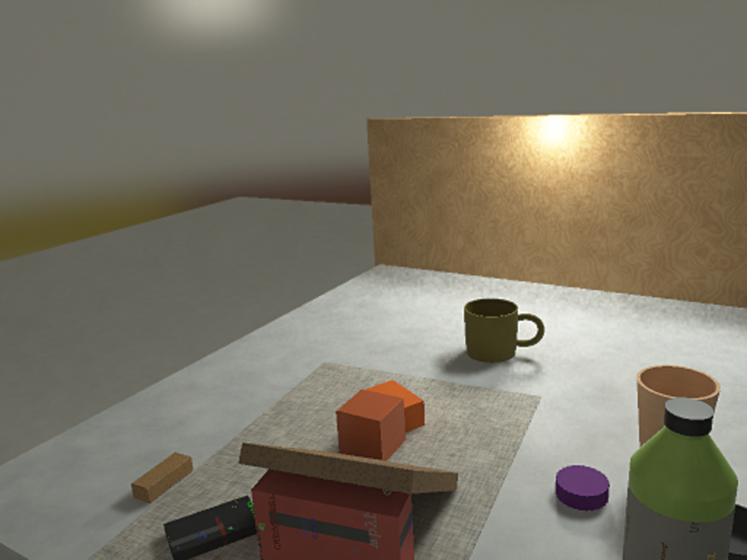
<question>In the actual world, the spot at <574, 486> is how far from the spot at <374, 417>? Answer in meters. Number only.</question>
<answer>0.203</answer>
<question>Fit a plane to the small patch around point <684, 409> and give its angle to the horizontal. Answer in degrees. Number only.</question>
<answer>1</answer>
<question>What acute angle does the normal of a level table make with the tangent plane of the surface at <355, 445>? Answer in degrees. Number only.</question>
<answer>0</answer>
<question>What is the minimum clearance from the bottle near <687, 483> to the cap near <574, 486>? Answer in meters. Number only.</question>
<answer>0.072</answer>
